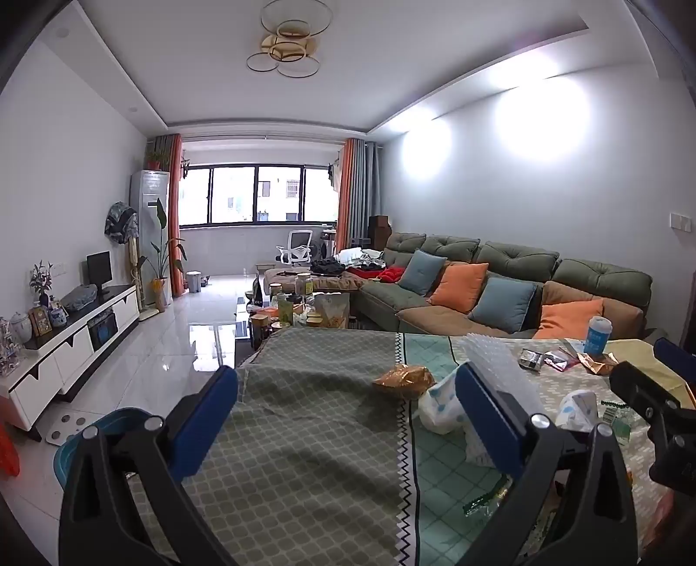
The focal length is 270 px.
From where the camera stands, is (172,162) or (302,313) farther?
(172,162)

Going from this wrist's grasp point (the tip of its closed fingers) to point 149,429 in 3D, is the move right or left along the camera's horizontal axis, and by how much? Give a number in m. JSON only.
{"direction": "left", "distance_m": 0.058}

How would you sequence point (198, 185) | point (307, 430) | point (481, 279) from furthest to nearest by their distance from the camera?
point (198, 185), point (481, 279), point (307, 430)

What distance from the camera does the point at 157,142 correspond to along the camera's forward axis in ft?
8.45

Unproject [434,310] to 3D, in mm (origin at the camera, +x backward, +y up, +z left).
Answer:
(-1785, -149, -586)

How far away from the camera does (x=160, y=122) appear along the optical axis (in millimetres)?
2184

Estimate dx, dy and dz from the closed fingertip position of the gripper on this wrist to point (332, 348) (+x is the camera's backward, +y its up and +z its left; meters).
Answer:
(-0.291, -0.060, 0.028)

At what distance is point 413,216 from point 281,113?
2.12m

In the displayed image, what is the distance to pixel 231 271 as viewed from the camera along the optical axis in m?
4.46

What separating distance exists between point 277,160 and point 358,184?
6.031 ft

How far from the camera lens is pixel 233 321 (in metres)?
2.49

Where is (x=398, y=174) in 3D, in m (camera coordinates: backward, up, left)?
(-3.426, 1.570, -0.668)

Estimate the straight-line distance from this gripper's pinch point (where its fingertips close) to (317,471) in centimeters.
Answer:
13.0

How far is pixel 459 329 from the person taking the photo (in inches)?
56.25

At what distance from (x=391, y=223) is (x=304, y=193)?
211.1 cm

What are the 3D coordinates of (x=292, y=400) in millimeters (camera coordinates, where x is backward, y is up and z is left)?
(-283, -128, 66)

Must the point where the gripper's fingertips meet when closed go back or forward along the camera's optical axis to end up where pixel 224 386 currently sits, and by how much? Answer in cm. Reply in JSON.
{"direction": "back", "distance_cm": 4.1}

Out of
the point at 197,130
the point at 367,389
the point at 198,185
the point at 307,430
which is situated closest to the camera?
the point at 307,430

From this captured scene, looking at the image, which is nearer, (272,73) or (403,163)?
(272,73)

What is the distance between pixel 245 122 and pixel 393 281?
107.83 inches

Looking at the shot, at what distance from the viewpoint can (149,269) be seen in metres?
2.52

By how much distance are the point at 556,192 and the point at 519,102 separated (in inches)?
34.90

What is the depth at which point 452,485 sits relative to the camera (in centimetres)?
17.1

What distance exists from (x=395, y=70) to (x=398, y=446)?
2612 mm

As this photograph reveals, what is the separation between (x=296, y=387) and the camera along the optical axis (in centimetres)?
29.9

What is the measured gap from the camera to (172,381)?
1373 mm

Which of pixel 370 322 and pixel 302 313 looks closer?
pixel 302 313
